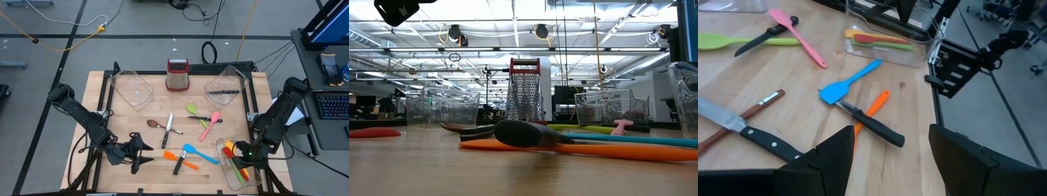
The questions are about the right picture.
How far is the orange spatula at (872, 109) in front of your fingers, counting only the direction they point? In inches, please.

Approx. 8.7in.

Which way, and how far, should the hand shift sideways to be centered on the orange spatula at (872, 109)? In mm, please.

Left by 14mm.

